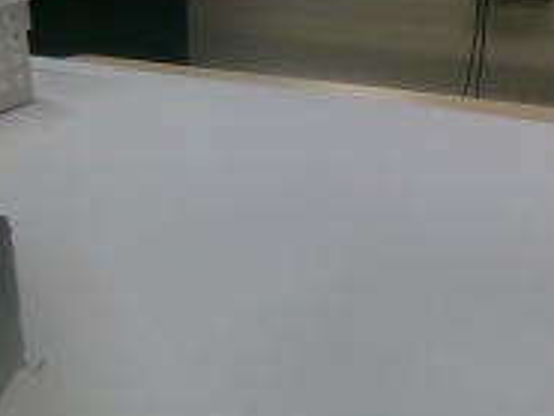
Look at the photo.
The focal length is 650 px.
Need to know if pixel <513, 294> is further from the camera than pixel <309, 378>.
Yes

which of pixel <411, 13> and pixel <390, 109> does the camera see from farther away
Looks like pixel <411, 13>.

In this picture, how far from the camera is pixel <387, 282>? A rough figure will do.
274 mm or so.

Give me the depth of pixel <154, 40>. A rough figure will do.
I'd say 1429 mm.

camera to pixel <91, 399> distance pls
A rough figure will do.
Around 217 mm.

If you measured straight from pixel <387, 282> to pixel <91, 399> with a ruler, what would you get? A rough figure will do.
Somewhere around 127 mm.

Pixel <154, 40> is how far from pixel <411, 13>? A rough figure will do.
About 602 mm.

